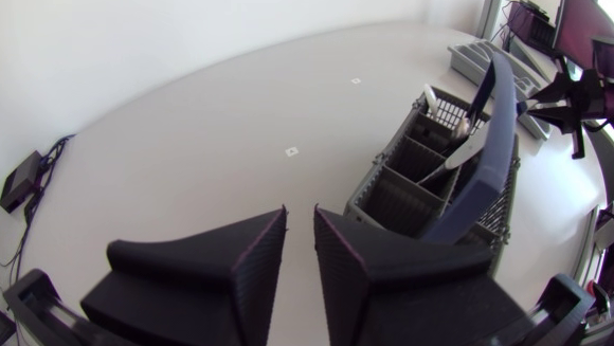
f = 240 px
Q: Point (148, 229) closer than 15 cm to the lens? (yes/no)
A: no
Q: What is the depth value of point (149, 153) (cm)? Just the number.
A: 38.6
Q: Which of point (131, 94) and point (332, 0) is at the greater distance from the camera?
A: point (332, 0)
Q: Estimate the camera's range to point (181, 34). Measure in cm. Just the number.
A: 45.7
